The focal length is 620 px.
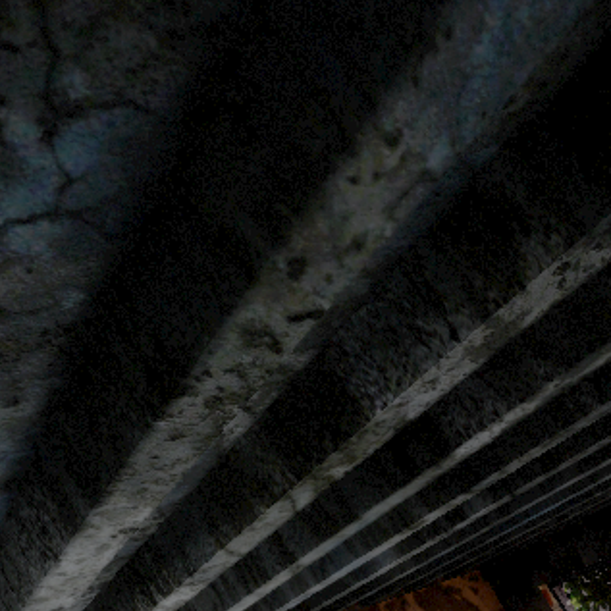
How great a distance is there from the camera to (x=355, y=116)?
0.60m

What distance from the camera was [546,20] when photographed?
61 centimetres

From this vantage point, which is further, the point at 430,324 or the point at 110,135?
the point at 430,324

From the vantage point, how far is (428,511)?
2.42 metres

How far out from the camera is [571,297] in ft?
4.94

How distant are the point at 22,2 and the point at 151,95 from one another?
16cm

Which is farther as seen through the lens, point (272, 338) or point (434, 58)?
point (272, 338)

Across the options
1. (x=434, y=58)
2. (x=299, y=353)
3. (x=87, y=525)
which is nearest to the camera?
(x=434, y=58)

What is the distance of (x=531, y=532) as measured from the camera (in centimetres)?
490

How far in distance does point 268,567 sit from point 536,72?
194 cm

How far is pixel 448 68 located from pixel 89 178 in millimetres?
394

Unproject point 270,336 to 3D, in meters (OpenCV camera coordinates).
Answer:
(-0.05, 0.04, 0.83)

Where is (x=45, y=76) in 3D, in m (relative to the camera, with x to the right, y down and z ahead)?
(-0.26, -0.22, 0.59)

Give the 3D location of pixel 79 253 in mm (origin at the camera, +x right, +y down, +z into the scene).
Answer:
(-299, -68, 788)

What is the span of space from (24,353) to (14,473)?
1.37ft

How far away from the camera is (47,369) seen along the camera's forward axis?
946 mm

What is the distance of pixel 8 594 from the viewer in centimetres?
139

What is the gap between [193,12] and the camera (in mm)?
619

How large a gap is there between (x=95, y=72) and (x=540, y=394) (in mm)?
1351

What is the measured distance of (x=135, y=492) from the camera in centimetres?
107

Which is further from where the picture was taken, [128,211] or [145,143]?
[128,211]

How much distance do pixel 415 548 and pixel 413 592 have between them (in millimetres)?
2517

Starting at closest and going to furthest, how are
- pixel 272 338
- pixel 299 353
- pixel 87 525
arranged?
pixel 272 338, pixel 87 525, pixel 299 353
